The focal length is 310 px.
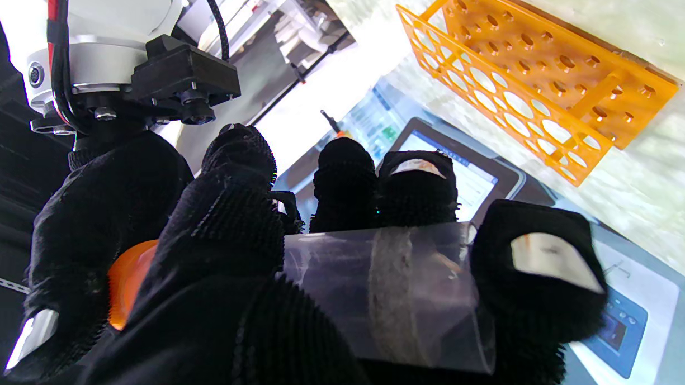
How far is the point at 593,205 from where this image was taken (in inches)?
16.75

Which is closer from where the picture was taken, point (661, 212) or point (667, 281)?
point (661, 212)

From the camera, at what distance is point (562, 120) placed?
8.03 inches

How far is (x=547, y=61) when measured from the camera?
0.828 ft

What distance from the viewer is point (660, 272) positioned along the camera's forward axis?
0.48 m

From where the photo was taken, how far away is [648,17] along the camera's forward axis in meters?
0.16

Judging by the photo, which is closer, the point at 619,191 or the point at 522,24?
the point at 522,24

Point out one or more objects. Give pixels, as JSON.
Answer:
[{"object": "clear plastic test tube", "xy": [389, 291]}]

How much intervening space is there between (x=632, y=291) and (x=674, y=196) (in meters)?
0.32

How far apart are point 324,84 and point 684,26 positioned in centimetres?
128.7

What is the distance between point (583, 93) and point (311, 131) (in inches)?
41.51

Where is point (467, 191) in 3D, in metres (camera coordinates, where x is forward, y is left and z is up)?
(0.747, -0.301, 0.002)

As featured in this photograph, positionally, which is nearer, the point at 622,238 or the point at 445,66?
the point at 445,66

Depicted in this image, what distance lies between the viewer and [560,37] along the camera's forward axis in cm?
22.1

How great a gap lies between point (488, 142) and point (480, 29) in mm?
338

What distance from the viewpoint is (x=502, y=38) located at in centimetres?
27.7

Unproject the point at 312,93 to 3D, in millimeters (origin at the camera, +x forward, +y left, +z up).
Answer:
(1369, 137, 446)

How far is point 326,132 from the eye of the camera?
1.17 meters
